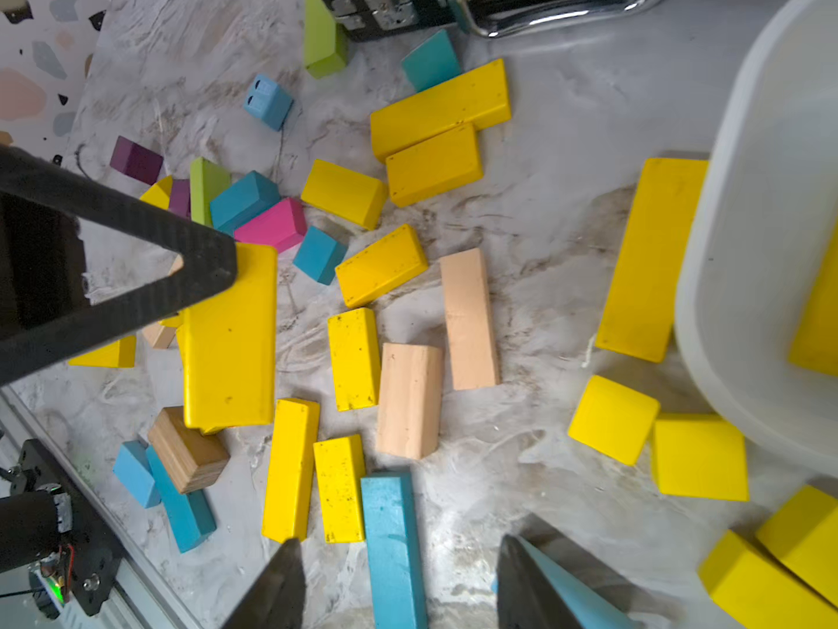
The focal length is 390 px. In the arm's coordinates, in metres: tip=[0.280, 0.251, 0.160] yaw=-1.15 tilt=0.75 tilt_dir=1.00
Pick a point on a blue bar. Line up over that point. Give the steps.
Blue bar: at (393, 564)
Going straight down, the gripper lands at: (517, 467)
Error right in the picture ≈ -0.071 m
Error up in the picture ≈ -0.056 m
Picture right, in the arm's axes = (cos(yaw), sin(yaw)) = (cos(-1.15), sin(-1.15)) = (0.408, -0.913)
Picture up, in the arm's axes = (-sin(yaw), cos(yaw)) = (0.913, 0.408)
Move = error right × picture right + error up × picture up = -0.071 × (0.408, -0.913) + (-0.056) × (0.913, 0.408) = (-0.080, 0.042) m
Target = tip + move = (0.280, 0.251) + (-0.080, 0.042) = (0.200, 0.293) m
Distance to move = √((-0.080)² + 0.042²) = 0.090 m
Lined up already (within 0.02 m)? 0.090 ≥ 0.02, so no
